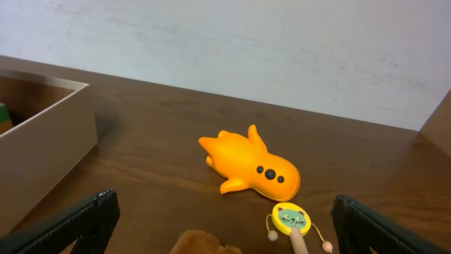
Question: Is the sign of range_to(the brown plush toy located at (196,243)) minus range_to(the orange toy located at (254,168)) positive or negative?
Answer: Negative.

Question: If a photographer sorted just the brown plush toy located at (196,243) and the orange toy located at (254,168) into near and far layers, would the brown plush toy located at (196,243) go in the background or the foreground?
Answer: The foreground.

